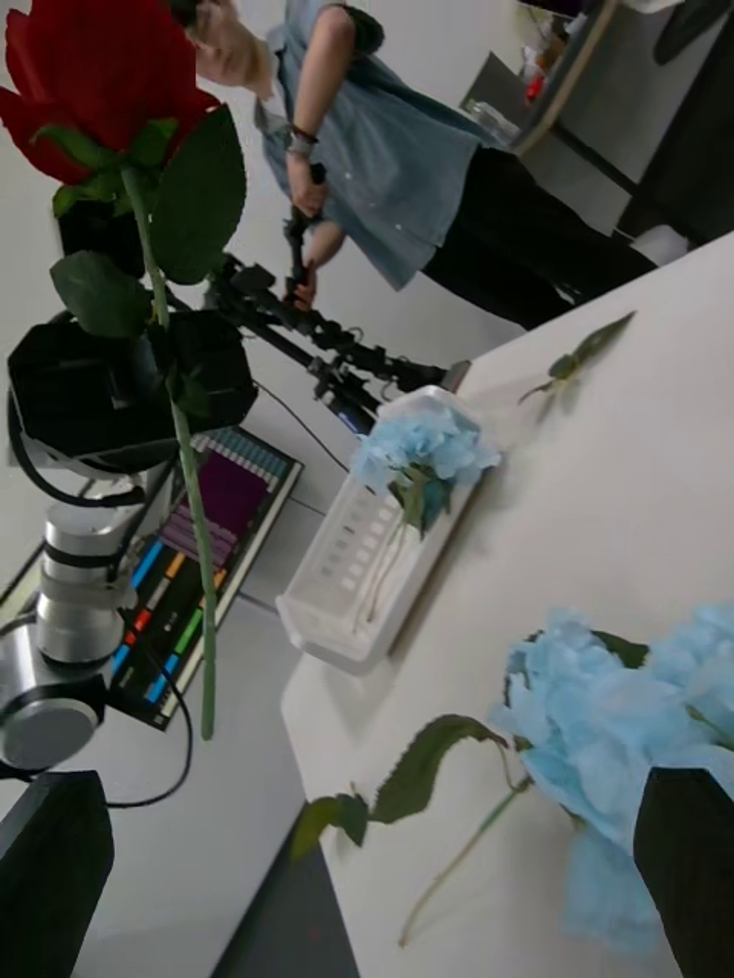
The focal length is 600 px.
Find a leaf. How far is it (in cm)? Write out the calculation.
Position in the image: (412, 786)
Endpoints: (374, 806), (481, 725)
Span in the image = √((481 − 374)² + (806 − 725)²) = 134 px
Physical span ≈ 8.2 cm
Distance from the camera = focal length × physical span / span in the image = 600 × 8.2 / 134 = 36.7 cm
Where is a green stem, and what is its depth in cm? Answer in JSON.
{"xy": [505, 803], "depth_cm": 42.7}
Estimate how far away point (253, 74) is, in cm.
159.9
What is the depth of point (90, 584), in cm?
48.7
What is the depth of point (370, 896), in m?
0.523
